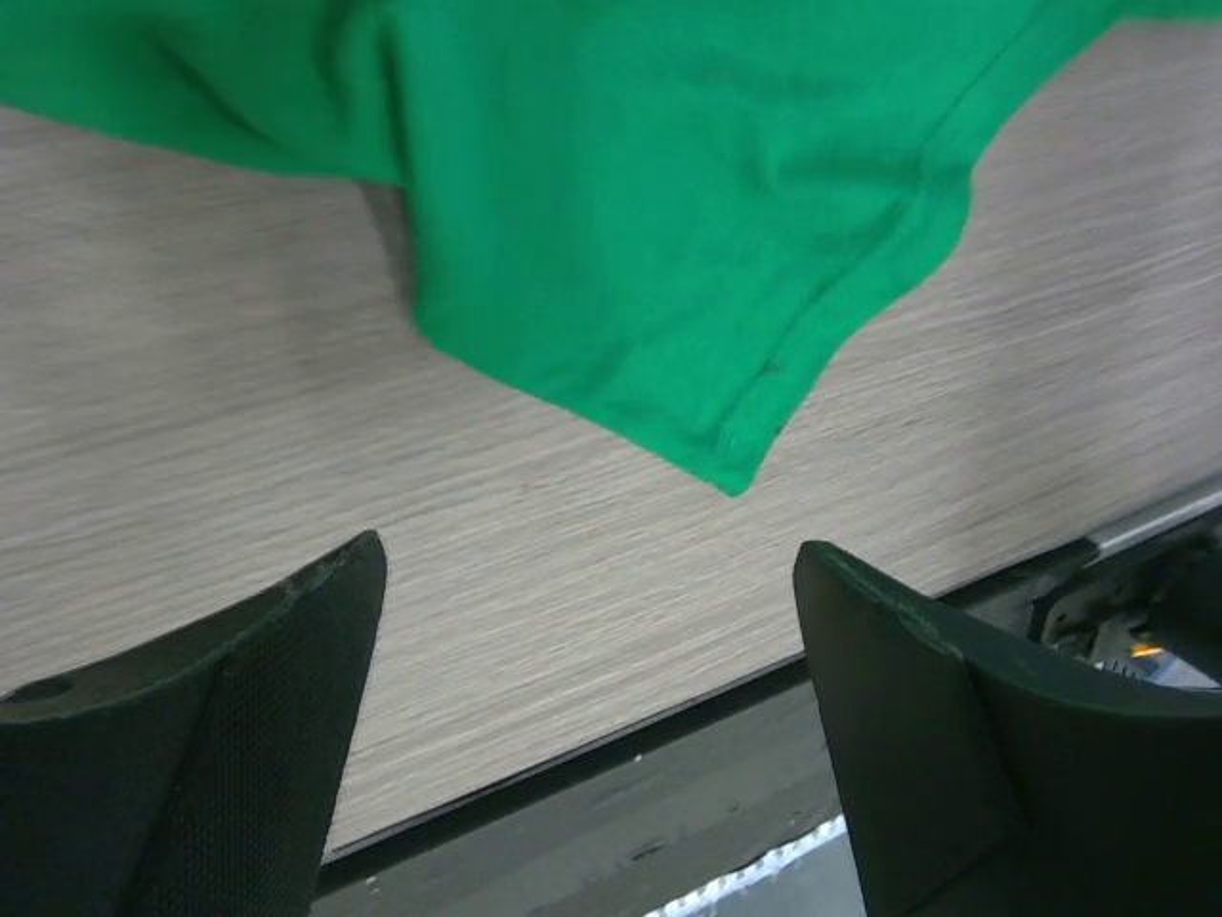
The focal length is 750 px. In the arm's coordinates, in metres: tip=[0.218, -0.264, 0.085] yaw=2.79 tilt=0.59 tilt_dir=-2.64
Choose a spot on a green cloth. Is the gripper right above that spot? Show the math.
Green cloth: pixel (669, 195)
Going straight down, the gripper lands at: (493, 426)
Offset right in the image: about 0.049 m
Offset up in the image: about 0.060 m
Image right, in the arm's axes = (cos(yaw), sin(yaw)) = (cos(2.79), sin(2.79)) = (-0.939, 0.344)
Image up, in the arm's axes = (-sin(yaw), cos(yaw)) = (-0.344, -0.939)
Move = offset right * image right + offset up * image up = 0.049 * (-0.939, 0.344) + 0.060 * (-0.344, -0.939) = (-0.067, -0.039) m
Target = tip + move = (0.218, -0.264) + (-0.067, -0.039) = (0.151, -0.303) m
Distance to move = sqrt((-0.067)^2 + (-0.039)^2) = 0.078 m
Lined up (within 0.02 m)? 0.078 >= 0.02, so no
